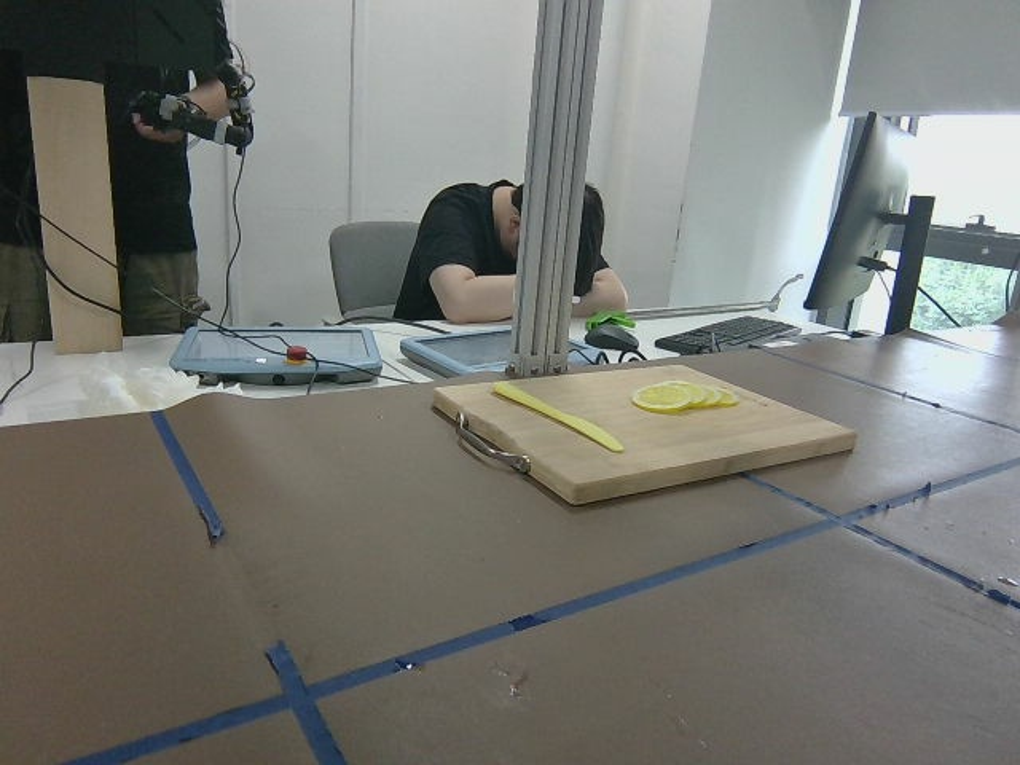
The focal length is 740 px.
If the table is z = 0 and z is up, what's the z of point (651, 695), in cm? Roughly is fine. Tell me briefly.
Point (651, 695) is 0 centimeters above the table.
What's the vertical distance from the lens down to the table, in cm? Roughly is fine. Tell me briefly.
The camera is 24 centimeters above the table.
